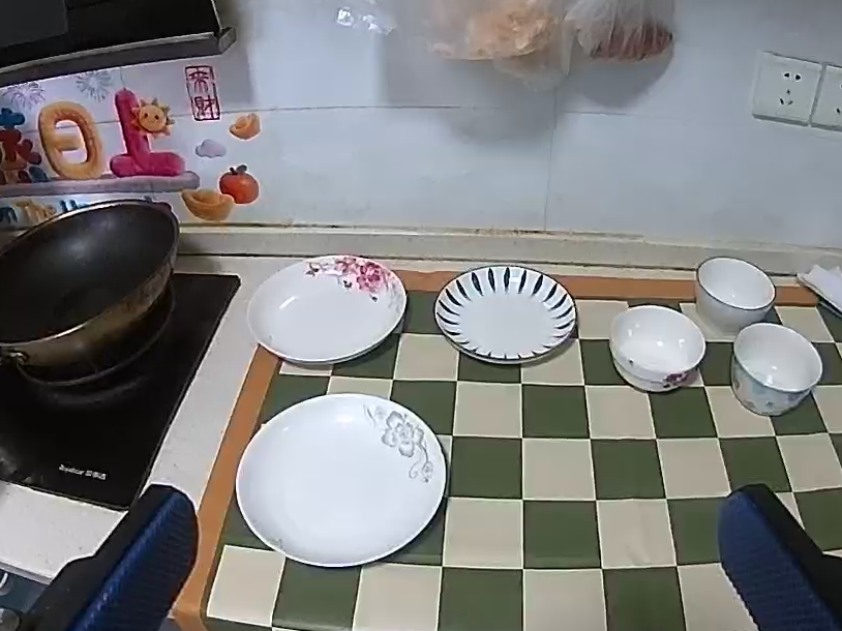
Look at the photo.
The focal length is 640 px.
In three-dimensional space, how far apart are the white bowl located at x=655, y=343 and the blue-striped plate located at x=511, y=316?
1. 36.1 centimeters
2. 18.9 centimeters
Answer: 2
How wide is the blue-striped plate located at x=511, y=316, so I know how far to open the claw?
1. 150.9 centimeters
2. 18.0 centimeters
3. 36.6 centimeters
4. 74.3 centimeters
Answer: 2
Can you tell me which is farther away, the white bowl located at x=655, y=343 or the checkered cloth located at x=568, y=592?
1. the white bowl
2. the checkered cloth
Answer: 1
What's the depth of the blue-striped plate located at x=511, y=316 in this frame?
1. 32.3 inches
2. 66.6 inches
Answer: 1
